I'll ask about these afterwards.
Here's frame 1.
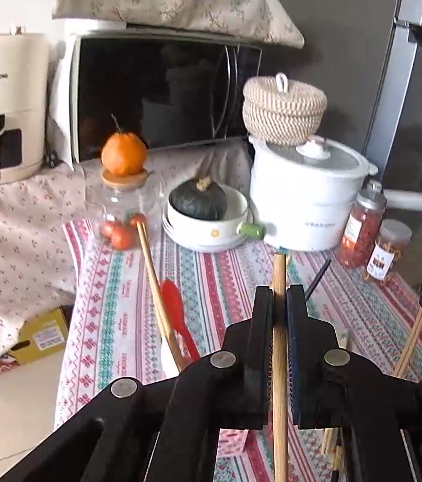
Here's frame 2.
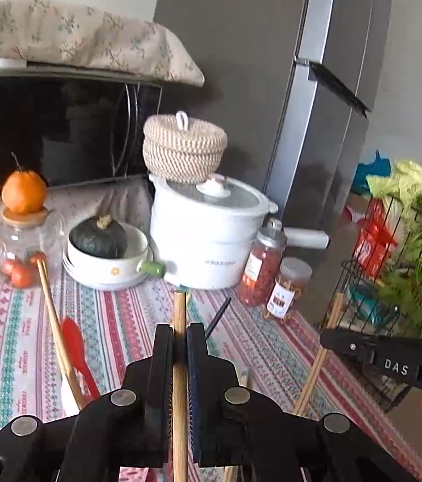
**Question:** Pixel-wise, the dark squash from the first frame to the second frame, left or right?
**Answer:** left

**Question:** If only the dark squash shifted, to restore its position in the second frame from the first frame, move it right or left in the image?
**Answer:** left

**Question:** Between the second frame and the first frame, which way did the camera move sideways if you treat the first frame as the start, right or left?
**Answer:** right

